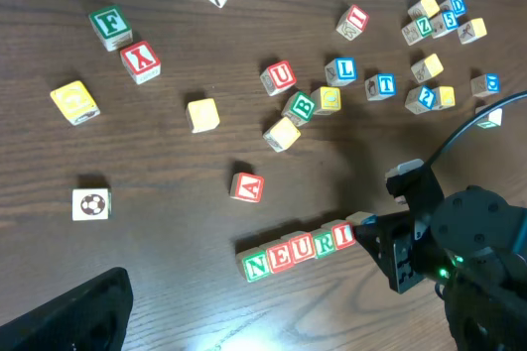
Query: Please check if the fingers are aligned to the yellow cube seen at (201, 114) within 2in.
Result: No
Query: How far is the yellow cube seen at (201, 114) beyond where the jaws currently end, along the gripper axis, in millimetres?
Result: 285mm
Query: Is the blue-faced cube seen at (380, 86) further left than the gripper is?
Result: No
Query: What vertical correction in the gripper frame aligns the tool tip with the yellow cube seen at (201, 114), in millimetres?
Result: Down 29mm
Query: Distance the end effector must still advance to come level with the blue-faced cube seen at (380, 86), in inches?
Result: 15.6in
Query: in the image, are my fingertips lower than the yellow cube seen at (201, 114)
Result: Yes
